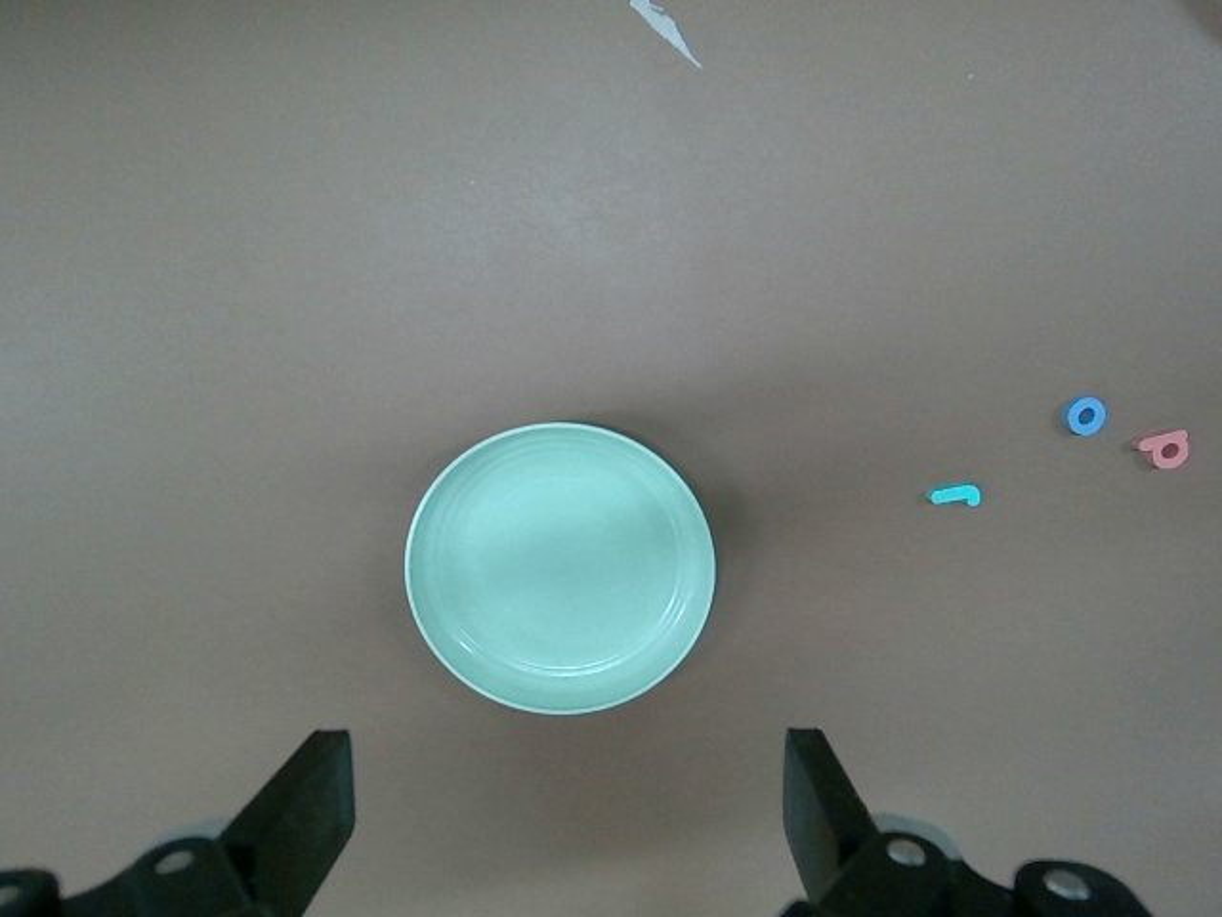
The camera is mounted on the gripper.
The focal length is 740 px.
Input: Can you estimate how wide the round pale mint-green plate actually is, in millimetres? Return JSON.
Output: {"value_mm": 199}
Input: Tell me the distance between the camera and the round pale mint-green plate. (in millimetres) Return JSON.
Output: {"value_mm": 496}
